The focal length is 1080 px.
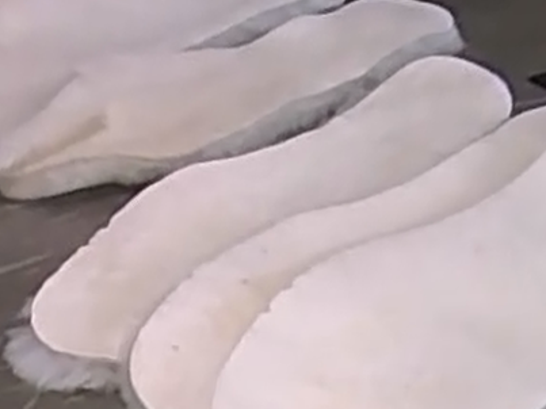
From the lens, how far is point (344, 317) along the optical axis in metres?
0.390

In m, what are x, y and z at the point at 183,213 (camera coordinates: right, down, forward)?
(-0.039, 0.004, 0.468)

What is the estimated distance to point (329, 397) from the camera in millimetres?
366

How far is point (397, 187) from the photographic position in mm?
461

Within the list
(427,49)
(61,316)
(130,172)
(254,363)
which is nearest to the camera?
(254,363)

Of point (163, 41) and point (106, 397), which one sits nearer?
point (106, 397)

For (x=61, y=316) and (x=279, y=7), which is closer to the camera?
(x=61, y=316)

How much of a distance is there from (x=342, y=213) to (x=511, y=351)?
9.7 centimetres

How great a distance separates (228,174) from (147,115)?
0.239 feet

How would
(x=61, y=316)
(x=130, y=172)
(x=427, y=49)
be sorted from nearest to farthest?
(x=61, y=316)
(x=130, y=172)
(x=427, y=49)

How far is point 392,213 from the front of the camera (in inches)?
17.55

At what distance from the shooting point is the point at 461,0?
27.62 inches

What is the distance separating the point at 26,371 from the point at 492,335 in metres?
0.176

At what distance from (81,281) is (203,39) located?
0.684ft

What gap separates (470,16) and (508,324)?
331mm

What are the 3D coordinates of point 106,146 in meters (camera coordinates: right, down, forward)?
(-0.078, -0.027, 0.507)

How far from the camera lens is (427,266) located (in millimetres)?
415

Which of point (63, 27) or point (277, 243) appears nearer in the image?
point (277, 243)

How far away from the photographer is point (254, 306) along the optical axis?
1.330ft

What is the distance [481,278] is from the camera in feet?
1.365

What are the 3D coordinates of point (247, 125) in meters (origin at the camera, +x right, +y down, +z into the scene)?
(-0.012, -0.038, 0.521)

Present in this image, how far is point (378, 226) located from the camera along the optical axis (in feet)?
1.441

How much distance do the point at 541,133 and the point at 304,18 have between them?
0.174m
